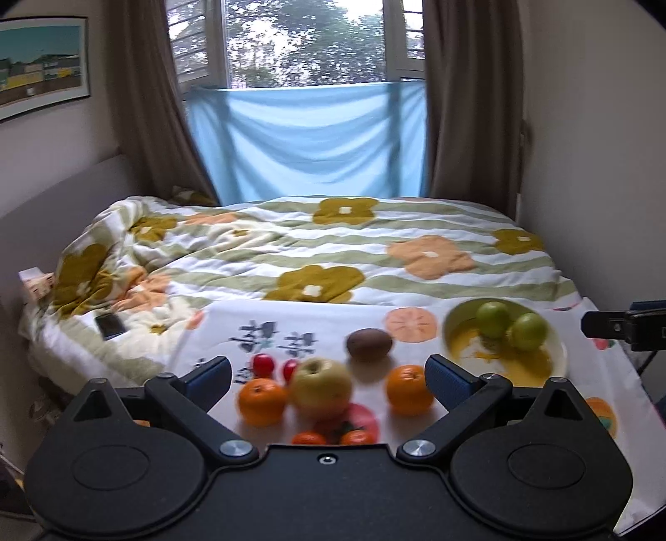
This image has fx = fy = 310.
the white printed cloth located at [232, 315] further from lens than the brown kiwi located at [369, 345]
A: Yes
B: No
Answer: A
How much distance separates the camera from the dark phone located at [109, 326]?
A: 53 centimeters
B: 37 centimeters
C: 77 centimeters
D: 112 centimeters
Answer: C
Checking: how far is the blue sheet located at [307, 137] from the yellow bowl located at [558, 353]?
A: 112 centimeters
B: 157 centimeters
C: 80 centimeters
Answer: B
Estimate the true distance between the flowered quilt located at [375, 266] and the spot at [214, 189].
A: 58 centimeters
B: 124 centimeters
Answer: B
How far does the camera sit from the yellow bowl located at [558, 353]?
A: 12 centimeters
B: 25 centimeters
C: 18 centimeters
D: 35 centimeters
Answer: D
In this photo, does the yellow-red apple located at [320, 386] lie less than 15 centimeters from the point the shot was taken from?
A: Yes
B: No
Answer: B
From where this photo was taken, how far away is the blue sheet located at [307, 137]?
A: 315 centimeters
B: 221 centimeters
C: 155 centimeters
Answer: C
